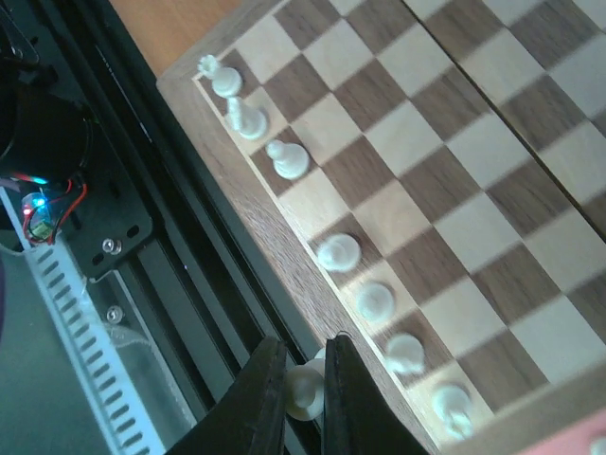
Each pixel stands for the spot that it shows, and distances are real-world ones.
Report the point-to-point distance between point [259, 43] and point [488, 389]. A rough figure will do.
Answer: 23 cm
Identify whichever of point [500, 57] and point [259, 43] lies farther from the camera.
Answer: point [259, 43]
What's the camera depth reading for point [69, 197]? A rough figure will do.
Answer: 27 cm
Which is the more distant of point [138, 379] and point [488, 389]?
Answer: point [138, 379]
